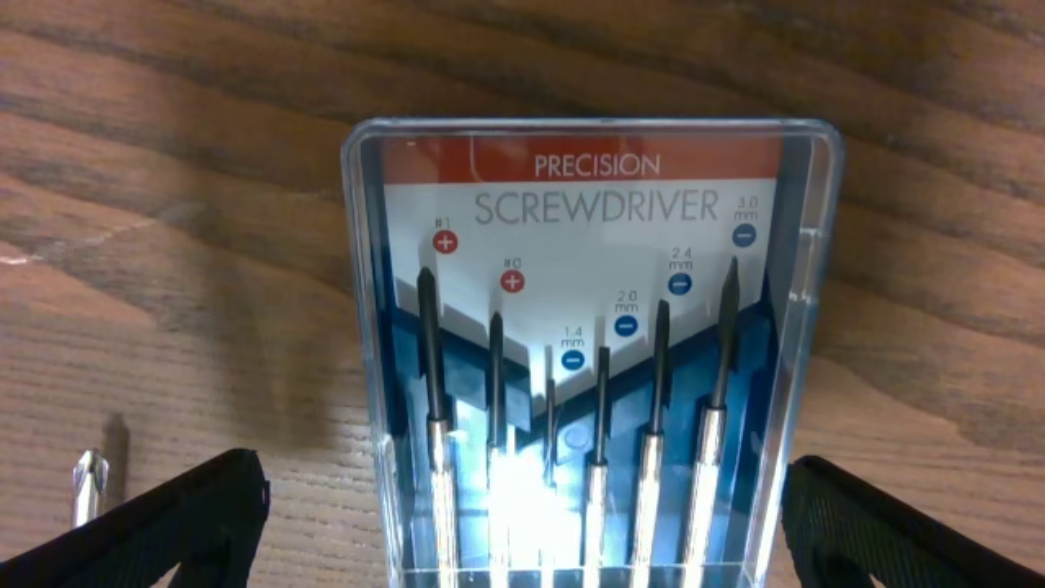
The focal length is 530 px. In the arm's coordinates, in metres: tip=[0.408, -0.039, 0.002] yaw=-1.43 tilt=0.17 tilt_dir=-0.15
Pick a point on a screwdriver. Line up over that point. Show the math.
Screwdriver: pixel (712, 410)
Spot straight below the gripper: (521, 468)
Gap right in the image ≈ 0.035 m
Gap up in the image ≈ 0.012 m
Image right, in the arm's axes = (cos(yaw), sin(yaw)) = (cos(-1.43), sin(-1.43)) = (0.140, -0.990)
Image up, in the arm's axes = (-sin(yaw), cos(yaw)) = (0.990, 0.140)
Move = gap right * image right + gap up * image up = 0.035 * (0.140, -0.990) + 0.012 * (0.990, 0.140) = (0.017, -0.033) m
Goal = tip + move = (0.408, -0.039) + (0.017, -0.033) = (0.425, -0.072) m
Distance to move = sqrt(0.017^2 + (-0.033)^2) = 0.037 m
Lined up before moving (within 0.02 m)? 0.037 >= 0.02, so no
